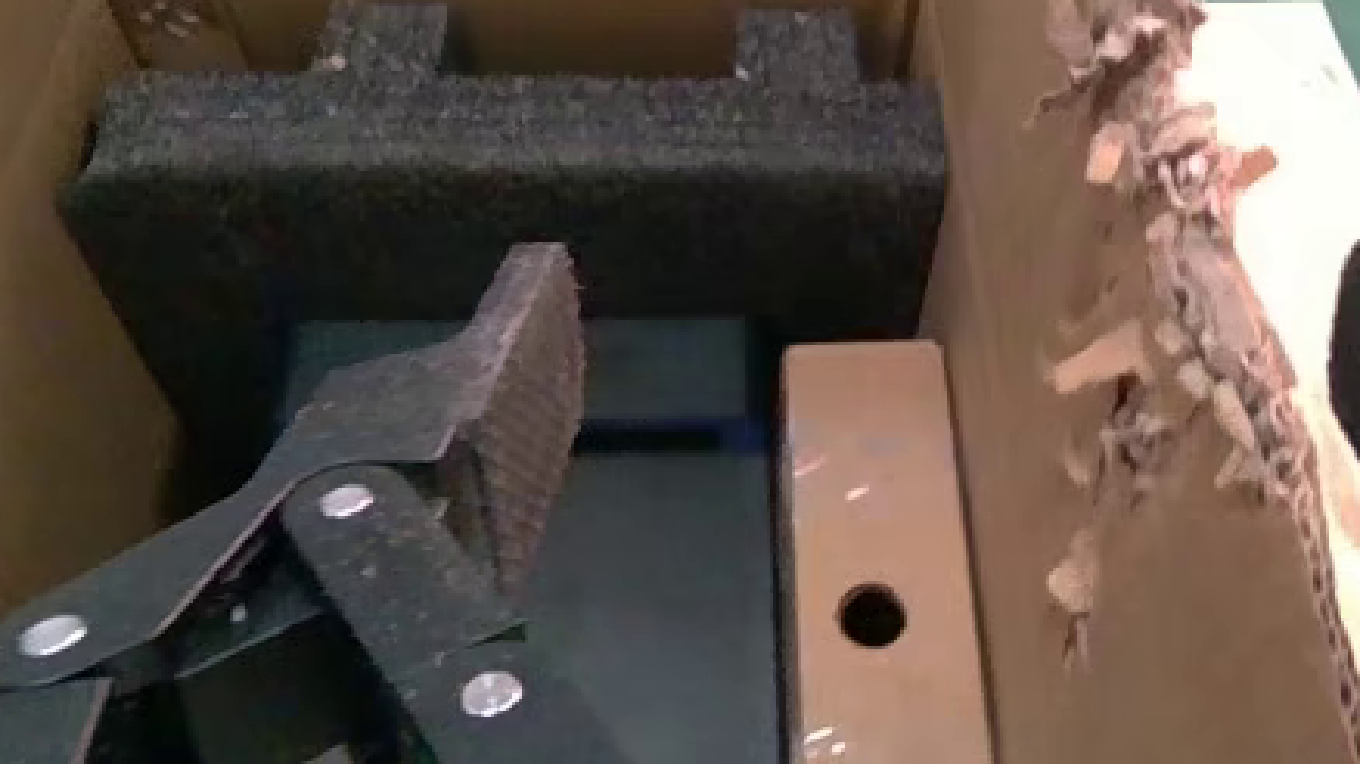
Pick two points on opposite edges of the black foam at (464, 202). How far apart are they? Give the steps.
True size ≈ 26.6 cm
Edge pixels: (104, 282), (935, 99)
Size in pixels = √((935 - 104)² + (282 - 99)²) = 851 px
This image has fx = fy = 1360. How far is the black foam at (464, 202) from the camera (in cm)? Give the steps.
Distance = focal length × true size / size in pixels = 1360 × 26.6 / 851 = 42.5 cm
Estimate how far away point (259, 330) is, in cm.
44.6
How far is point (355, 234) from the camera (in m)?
0.41
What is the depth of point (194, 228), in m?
0.41
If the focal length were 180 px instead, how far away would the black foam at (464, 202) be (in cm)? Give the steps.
Distance = focal length × true size / size in pixels = 180 × 26.6 / 851 = 5.6 cm
